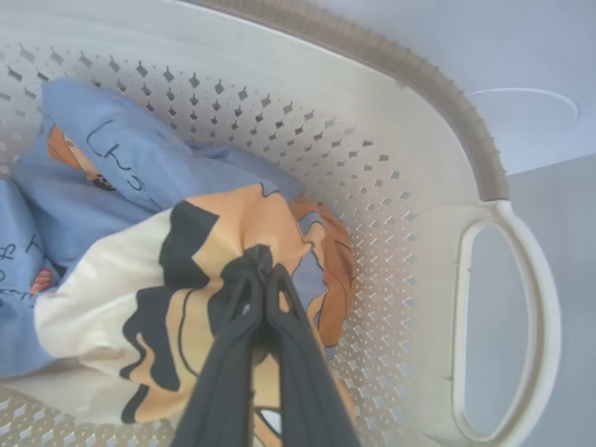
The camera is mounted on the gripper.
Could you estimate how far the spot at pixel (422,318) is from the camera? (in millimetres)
163 millimetres

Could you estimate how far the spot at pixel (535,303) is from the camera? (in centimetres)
12.2 centimetres

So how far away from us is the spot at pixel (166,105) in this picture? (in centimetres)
15.3 centimetres

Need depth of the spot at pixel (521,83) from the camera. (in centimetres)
16.6 centimetres

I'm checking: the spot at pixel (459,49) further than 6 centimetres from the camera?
yes

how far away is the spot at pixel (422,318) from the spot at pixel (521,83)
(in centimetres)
13.4 centimetres

